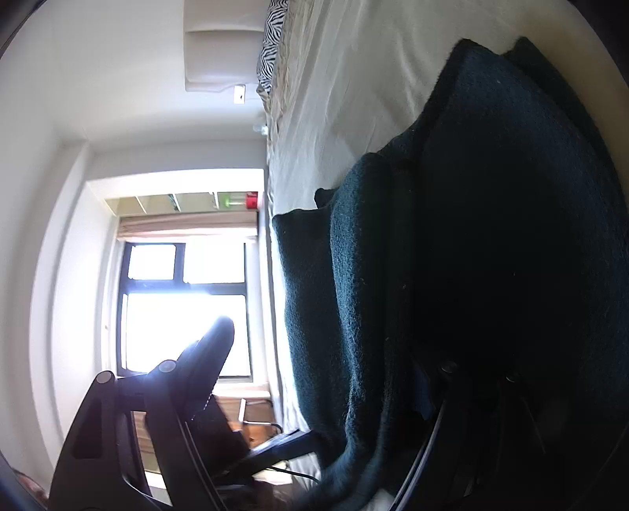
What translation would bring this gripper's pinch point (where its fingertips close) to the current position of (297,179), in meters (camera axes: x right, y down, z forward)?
(-0.023, -0.172, 0.289)

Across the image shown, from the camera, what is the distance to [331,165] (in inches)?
9.61

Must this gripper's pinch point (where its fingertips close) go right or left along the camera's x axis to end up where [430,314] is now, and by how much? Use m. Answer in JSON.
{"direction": "right", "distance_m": 0.051}

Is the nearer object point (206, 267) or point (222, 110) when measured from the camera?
point (222, 110)

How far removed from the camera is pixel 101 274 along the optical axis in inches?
93.32

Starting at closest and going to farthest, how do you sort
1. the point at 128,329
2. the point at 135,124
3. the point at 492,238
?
1. the point at 492,238
2. the point at 135,124
3. the point at 128,329

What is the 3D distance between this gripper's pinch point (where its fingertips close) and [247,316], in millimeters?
2947

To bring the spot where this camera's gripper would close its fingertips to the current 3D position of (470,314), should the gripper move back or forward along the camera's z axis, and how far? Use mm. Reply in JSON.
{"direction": "back", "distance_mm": 49}

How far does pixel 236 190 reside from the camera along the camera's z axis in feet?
8.133

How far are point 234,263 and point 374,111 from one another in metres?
3.115

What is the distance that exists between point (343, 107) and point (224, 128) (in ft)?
8.084

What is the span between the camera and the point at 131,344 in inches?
98.20

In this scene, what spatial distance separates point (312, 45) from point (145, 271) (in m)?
3.464

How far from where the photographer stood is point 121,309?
2.595m

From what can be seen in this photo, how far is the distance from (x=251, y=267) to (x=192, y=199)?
1.140 metres

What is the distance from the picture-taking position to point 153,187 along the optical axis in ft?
7.143

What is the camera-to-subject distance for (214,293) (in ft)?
9.626

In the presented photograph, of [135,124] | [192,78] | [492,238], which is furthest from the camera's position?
[135,124]

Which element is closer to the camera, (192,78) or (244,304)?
(192,78)

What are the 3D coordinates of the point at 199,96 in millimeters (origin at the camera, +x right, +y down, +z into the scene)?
(-1014, -1467, 1737)

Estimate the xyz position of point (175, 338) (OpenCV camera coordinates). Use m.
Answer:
(-1.710, 1.057, 2.648)

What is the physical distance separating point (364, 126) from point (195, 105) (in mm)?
2404

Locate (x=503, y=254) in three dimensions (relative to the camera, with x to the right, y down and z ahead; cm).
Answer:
(6.8, 0.0, 6.6)

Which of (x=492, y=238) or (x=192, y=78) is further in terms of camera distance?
(x=192, y=78)

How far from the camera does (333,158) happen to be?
0.238 metres

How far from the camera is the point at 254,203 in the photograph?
284.3 centimetres

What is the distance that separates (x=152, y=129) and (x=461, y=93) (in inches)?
111.52
